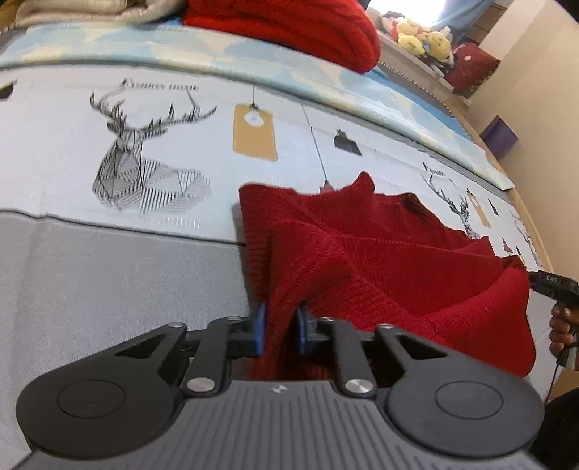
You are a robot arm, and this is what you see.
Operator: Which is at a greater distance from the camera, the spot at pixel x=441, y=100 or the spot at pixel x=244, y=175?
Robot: The spot at pixel x=441, y=100
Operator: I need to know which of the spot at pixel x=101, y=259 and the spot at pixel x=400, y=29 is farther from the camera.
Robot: The spot at pixel x=400, y=29
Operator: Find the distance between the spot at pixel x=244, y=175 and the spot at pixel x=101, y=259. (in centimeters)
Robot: 17.9 centimeters
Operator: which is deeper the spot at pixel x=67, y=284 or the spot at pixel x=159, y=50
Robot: The spot at pixel x=159, y=50
